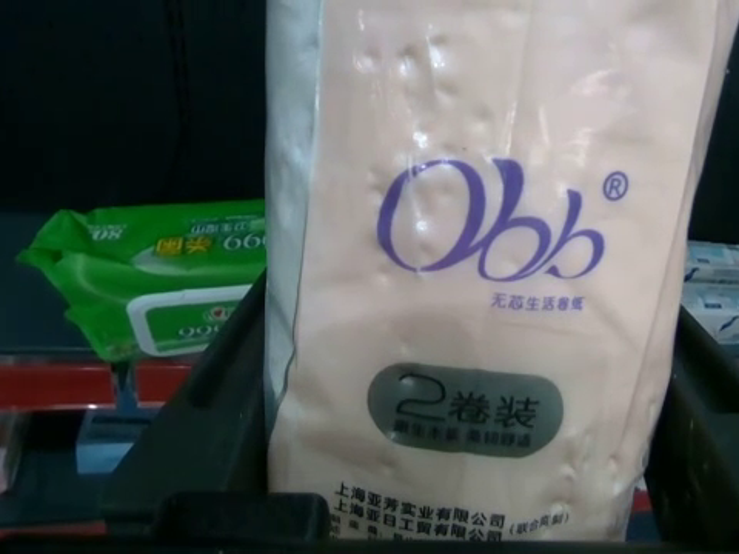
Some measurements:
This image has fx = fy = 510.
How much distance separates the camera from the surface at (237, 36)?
about 49.1 cm

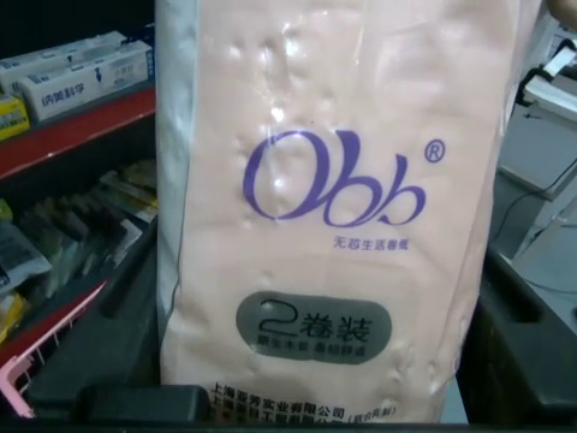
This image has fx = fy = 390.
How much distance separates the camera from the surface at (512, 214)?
about 203.0 cm

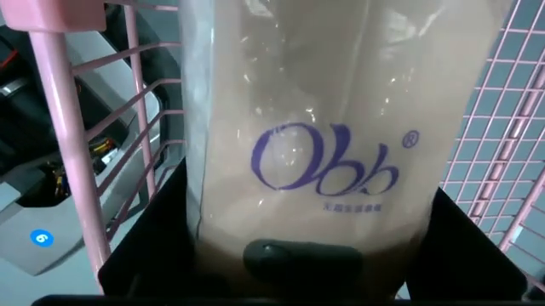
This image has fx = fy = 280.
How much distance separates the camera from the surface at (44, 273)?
about 72.4 cm

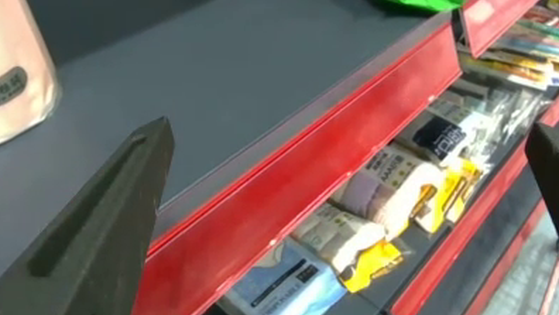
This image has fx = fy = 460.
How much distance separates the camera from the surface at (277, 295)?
about 57.8 cm

